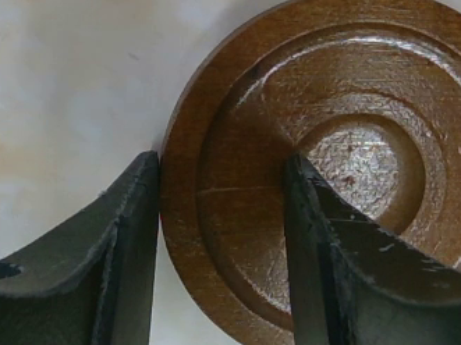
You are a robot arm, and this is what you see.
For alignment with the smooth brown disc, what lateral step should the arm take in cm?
Close to 5.0 centimetres to the right.
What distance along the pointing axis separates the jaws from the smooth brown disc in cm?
Roughly 1.1 centimetres ahead of the tips.
